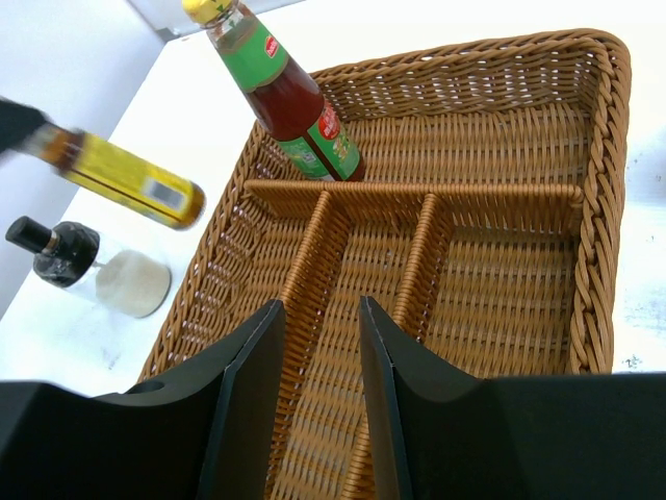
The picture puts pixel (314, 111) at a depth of 12 in.
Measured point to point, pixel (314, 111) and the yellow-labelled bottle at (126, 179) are 6 in apart.
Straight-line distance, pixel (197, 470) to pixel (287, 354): 9 in.
